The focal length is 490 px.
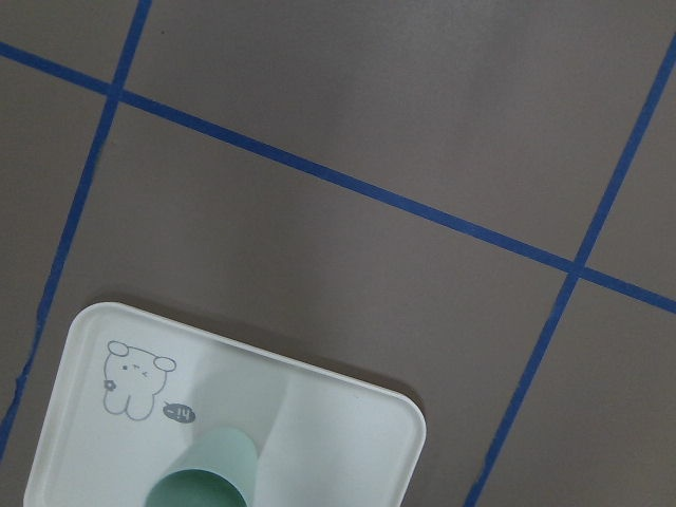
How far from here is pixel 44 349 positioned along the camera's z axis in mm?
415

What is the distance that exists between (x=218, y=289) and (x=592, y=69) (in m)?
0.351

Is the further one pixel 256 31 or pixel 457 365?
pixel 457 365

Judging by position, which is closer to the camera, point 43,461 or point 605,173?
point 605,173

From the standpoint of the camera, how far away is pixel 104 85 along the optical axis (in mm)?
388

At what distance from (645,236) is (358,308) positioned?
0.245m

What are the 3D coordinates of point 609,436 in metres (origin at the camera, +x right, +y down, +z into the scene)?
(0.237, 0.162, 0.424)

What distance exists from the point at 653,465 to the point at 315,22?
0.475m

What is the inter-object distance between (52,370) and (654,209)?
0.524 metres

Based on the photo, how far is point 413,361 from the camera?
41.6 centimetres

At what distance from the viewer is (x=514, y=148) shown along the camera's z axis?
1.292ft

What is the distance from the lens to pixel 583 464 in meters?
0.427

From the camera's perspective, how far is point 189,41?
15.13 inches

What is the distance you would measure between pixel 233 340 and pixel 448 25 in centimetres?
30.8

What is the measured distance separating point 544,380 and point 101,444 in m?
0.387

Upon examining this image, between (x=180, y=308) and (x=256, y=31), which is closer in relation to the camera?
(x=256, y=31)

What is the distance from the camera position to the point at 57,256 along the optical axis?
405 mm

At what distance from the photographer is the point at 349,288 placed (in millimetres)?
408

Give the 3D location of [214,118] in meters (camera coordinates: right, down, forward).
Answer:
(-0.099, -0.107, 0.391)

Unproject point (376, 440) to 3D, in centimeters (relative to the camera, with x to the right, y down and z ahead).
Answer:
(3.3, 16.4, 42.1)

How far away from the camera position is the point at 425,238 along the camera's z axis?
40.3 centimetres
